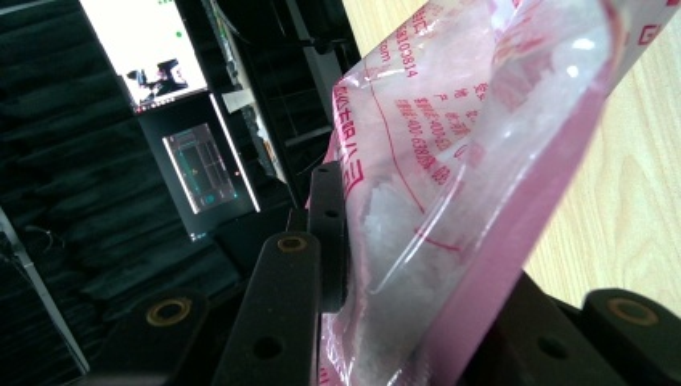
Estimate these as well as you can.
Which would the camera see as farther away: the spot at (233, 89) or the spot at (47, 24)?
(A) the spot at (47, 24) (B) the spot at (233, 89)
(A) the spot at (47, 24)
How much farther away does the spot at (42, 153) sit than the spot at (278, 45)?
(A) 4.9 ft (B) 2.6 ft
(B) 2.6 ft
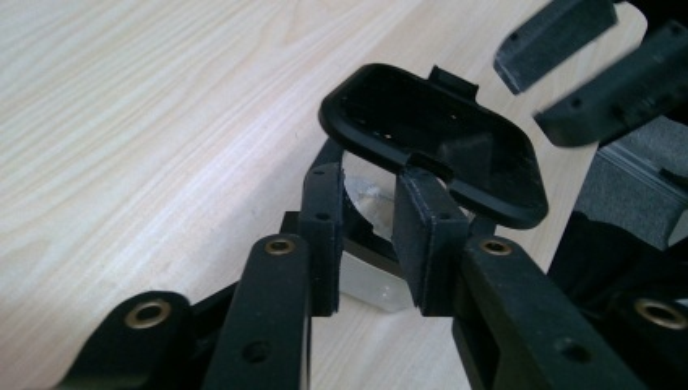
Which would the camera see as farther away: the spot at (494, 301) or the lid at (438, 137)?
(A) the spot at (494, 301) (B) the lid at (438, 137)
(B) the lid at (438, 137)
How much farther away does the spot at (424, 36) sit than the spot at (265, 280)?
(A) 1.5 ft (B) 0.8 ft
(B) 0.8 ft
